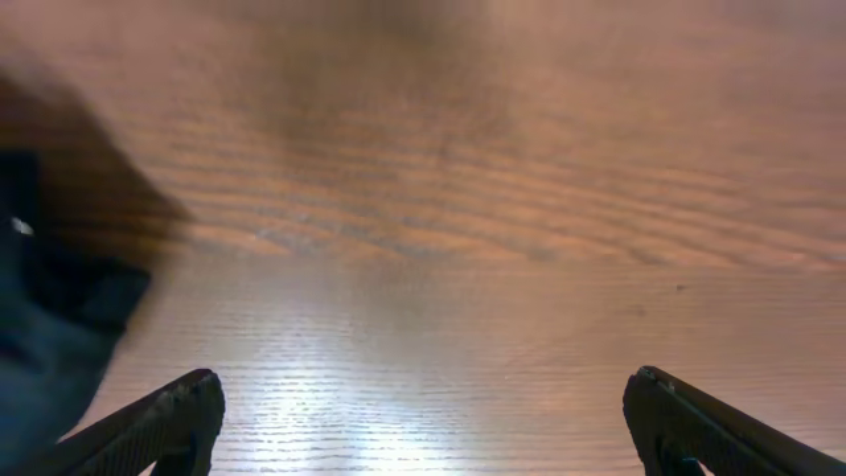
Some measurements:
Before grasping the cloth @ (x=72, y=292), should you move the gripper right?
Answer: no
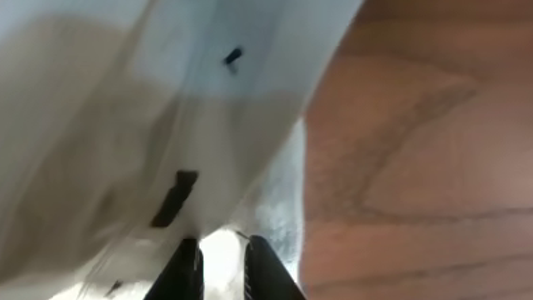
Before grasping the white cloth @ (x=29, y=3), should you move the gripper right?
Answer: no
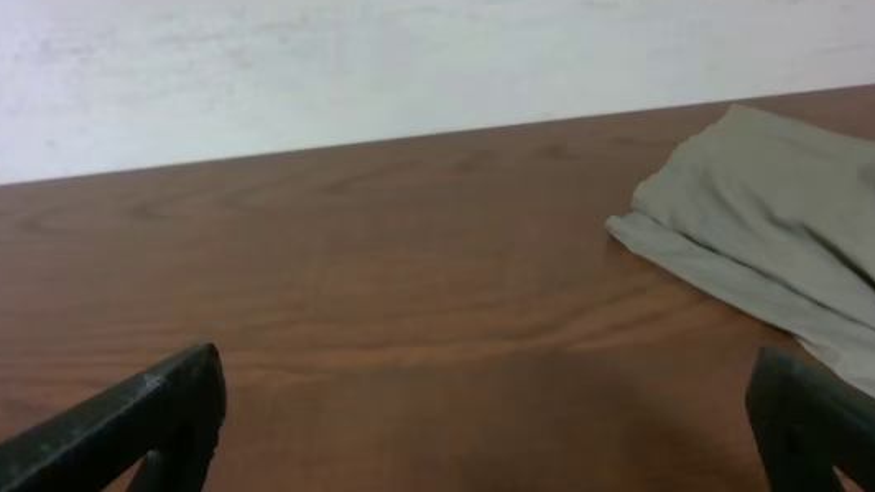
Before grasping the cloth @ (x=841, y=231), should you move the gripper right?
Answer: yes
